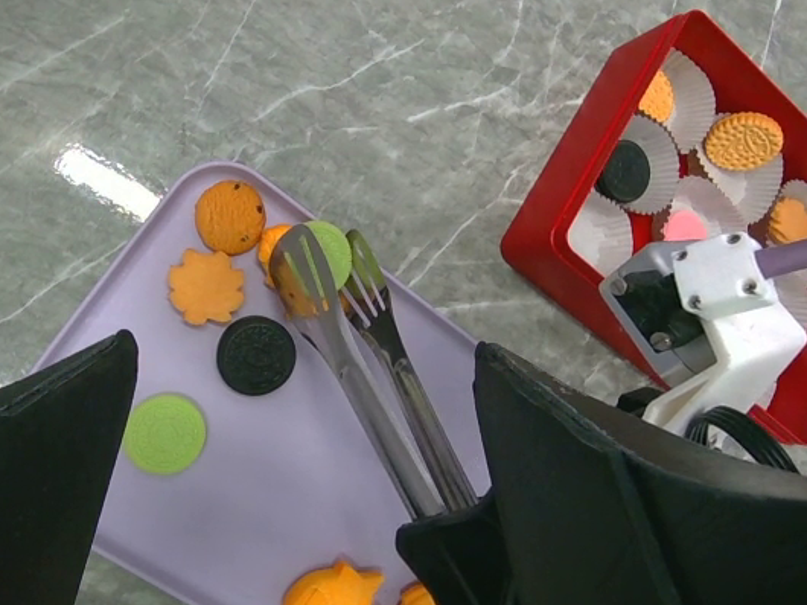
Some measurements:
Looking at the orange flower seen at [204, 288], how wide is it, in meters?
0.041 meters
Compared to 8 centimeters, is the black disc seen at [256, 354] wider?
no
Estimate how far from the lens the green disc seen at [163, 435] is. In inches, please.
13.0 inches
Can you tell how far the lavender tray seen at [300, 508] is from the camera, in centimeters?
35.8 centimeters
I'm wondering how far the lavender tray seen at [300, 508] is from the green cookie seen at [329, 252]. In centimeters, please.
15.6 centimeters
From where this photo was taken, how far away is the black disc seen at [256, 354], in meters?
0.342 meters
